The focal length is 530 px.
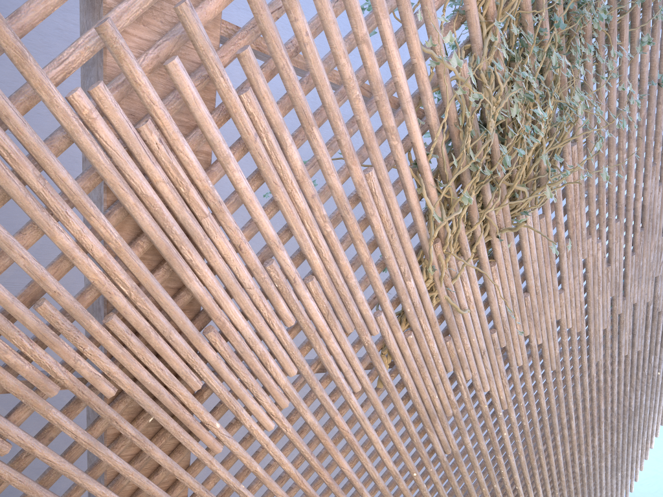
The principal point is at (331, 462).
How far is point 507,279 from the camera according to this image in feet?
6.97

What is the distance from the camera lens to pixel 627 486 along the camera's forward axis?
15.7 feet

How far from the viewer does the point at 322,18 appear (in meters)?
1.20

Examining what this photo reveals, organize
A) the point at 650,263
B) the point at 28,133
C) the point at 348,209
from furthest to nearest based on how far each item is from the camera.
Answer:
the point at 650,263 → the point at 348,209 → the point at 28,133

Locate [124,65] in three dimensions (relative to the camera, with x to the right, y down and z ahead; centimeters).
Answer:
(-38, -73, 98)

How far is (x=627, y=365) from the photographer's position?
11.3ft

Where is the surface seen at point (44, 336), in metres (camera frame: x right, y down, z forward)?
(-0.58, -0.26, 1.08)

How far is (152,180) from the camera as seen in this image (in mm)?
1102

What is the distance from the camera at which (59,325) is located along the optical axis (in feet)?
3.58

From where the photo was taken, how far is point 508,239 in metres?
2.01

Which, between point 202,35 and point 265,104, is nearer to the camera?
point 202,35

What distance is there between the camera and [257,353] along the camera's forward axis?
1.46 meters

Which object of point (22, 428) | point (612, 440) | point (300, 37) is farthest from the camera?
point (612, 440)

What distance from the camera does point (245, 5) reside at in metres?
2.38

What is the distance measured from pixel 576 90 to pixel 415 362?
3.52 feet

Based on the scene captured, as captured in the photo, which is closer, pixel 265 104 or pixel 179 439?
pixel 265 104

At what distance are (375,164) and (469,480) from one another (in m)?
1.57

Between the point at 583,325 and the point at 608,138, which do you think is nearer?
the point at 608,138

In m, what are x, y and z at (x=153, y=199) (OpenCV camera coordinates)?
(-0.37, -0.55, 1.11)

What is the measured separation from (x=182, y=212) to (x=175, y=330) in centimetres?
26

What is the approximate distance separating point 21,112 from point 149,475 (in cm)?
86

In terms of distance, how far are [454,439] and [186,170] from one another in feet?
5.20

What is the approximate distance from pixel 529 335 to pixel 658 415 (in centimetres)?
276
